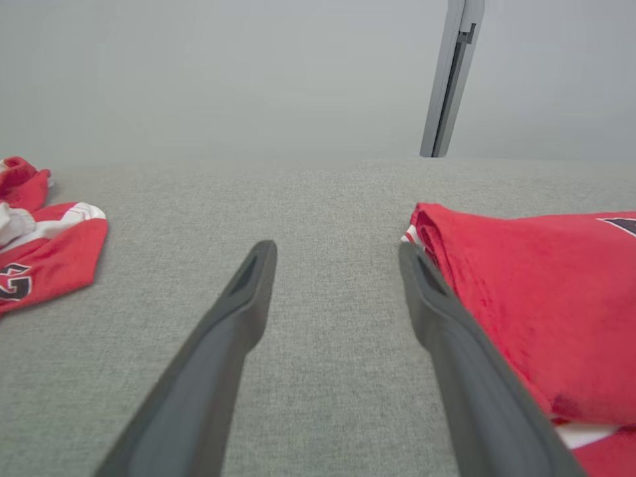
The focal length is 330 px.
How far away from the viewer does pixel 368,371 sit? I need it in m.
0.176
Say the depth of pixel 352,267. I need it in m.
0.235
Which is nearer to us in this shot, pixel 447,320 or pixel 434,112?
pixel 447,320
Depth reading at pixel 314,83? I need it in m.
0.618
